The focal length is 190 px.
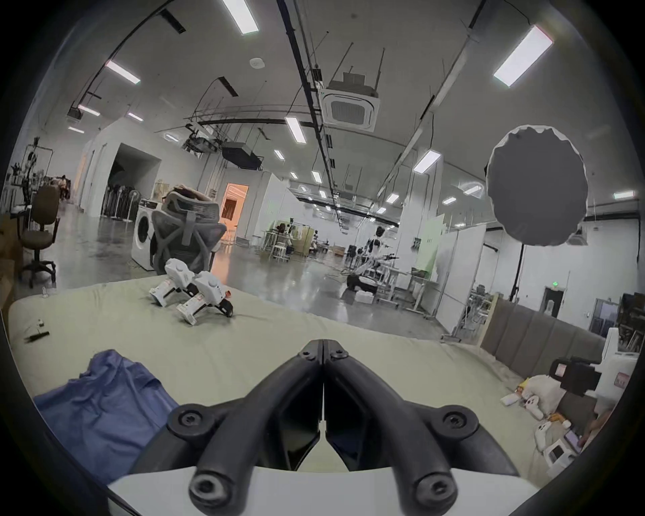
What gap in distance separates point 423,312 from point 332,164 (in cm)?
672.1

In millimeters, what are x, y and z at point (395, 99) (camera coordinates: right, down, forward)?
(1756, -3874, 3330)

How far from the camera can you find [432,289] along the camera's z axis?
138.21 inches

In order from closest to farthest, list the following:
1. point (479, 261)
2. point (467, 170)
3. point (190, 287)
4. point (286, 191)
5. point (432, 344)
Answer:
point (190, 287) < point (432, 344) < point (479, 261) < point (467, 170) < point (286, 191)

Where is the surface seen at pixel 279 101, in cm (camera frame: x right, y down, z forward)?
(-122.2, -441.0, 406.0)

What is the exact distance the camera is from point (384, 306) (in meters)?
3.445

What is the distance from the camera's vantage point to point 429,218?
5419 mm

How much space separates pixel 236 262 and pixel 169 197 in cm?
325.8

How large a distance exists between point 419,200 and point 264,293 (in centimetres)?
556.4

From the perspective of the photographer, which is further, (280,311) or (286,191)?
(286,191)

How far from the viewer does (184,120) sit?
4.384 m

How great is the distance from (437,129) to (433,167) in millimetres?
1756

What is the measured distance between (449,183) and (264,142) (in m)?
7.188

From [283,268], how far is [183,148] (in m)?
6.212

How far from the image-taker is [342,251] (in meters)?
7.398

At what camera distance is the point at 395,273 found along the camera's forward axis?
4.113 metres

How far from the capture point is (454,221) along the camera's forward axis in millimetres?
6330

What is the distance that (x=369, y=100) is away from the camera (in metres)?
2.246

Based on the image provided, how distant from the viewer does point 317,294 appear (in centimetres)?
324.1

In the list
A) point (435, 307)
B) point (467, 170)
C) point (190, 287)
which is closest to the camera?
point (190, 287)

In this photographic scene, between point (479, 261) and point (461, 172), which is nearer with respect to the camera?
point (479, 261)

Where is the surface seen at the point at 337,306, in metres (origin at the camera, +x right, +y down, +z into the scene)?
(0.215, 0.726, 2.822)
